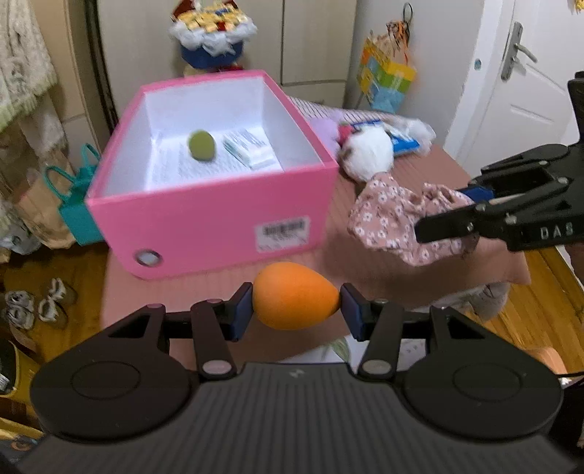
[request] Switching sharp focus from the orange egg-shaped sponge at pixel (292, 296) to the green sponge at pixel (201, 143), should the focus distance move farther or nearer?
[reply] farther
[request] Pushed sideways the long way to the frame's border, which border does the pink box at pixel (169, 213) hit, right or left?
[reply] right
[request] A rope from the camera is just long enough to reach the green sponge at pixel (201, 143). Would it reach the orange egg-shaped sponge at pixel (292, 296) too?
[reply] yes
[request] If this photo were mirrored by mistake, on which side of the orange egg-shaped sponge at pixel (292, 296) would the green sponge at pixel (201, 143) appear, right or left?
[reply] right
